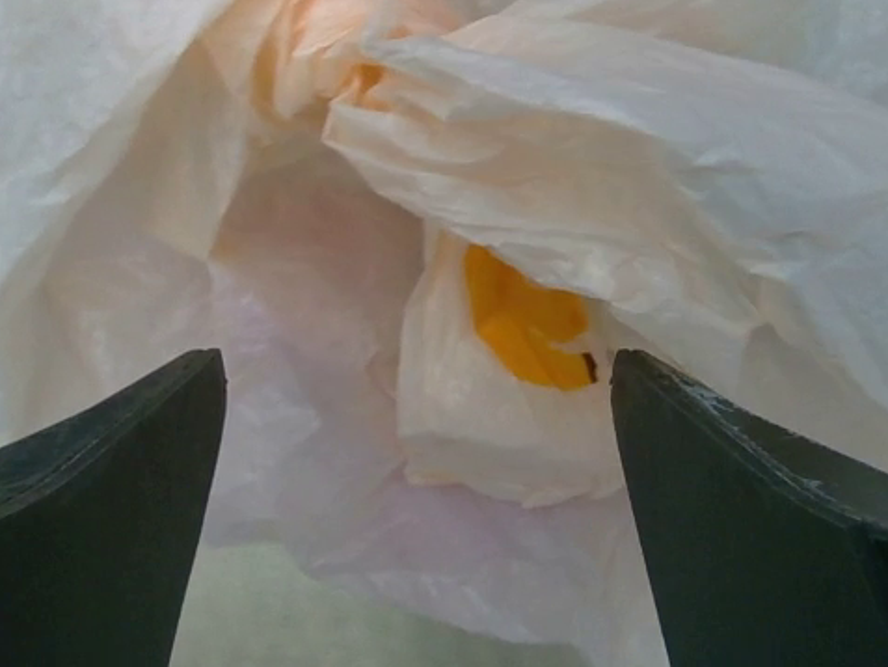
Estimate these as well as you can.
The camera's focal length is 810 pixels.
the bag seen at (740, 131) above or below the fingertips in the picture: above
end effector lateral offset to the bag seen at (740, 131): right by 0.05 m
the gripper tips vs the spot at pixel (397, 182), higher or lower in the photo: lower
